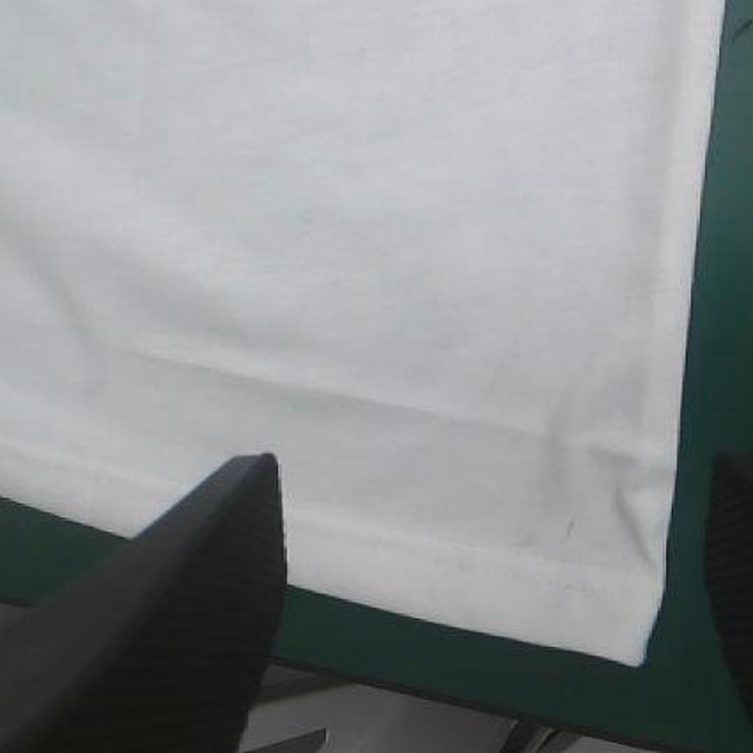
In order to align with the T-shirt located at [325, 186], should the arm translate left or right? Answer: left
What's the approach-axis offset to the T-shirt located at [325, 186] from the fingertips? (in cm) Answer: 13.1 centimetres
